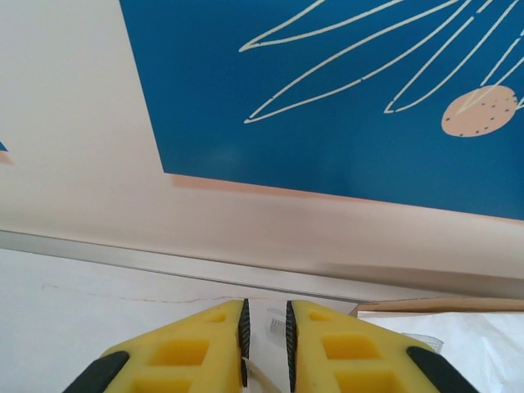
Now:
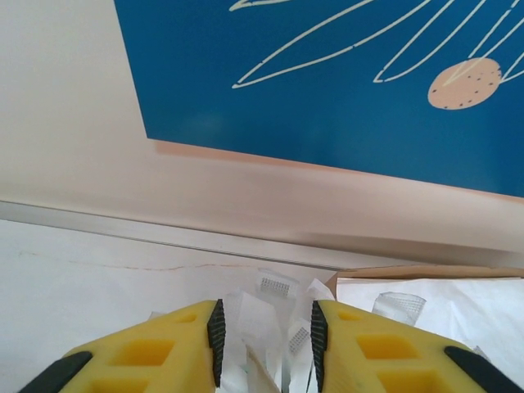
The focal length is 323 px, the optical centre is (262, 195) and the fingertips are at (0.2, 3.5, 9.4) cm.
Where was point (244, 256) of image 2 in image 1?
[262, 288]
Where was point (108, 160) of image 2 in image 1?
[127, 193]
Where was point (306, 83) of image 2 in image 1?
[317, 116]
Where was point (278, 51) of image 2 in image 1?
[288, 86]
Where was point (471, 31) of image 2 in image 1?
[481, 60]
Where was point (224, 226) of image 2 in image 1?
[241, 257]
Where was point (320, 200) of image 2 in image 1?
[339, 230]
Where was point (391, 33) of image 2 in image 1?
[399, 65]
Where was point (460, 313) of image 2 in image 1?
[495, 351]
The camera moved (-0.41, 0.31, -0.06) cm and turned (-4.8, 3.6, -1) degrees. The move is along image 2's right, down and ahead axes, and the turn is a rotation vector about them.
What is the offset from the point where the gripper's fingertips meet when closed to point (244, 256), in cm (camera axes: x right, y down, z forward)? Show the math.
Same point in image 1: (262, 288)
Lens distortion: small
With the camera's turn undone = (262, 288) rotated by (4.8, -3.6, 1) degrees = (241, 259)
Parallax in x = 241 - 244 = -3 px, too small to triangulate
Depth ≈ 33.8 cm
Right of the camera = (x - centre x) * depth / focal length = (244 - 262) * 33.8 / 323 = -1.9 cm
Down from the camera = (y - centre y) * depth / focal length = (256 - 195) * 33.8 / 323 = 6.4 cm
Offset = (right, down, depth) - fingertips = (-1.9, 6.4, 33.8) - (0.2, 3.5, 9.4) = (-2.1, 2.9, 24.4) cm
Between the fingers? no
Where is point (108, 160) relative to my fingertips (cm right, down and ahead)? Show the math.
Same point in image 1: (127, 193)
Lens distortion: small
With the camera's turn undone = (127, 193) rotated by (4.8, -3.6, 1) degrees = (102, 163)
Parallax in x = 102 - 108 = -6 px, too small to triangulate
Depth ≈ 26.7 cm
Right of the camera = (x - centre x) * depth / focal length = (108 - 262) * 26.7 / 323 = -12.7 cm
Down from the camera = (y - centre y) * depth / focal length = (160 - 195) * 26.7 / 323 = -2.9 cm
Offset = (right, down, depth) - fingertips = (-12.7, -2.9, 26.7) - (0.2, 3.5, 9.4) = (-12.9, -6.4, 17.3) cm
Between the fingers? no
